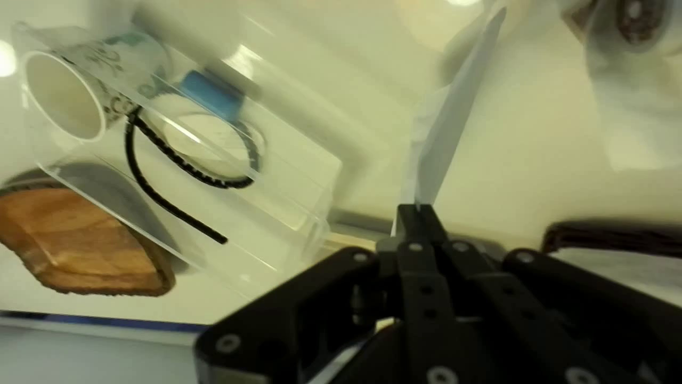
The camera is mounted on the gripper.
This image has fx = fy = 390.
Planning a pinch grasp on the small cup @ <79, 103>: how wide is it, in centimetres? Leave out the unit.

8.8

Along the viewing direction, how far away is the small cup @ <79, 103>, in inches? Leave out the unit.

15.8

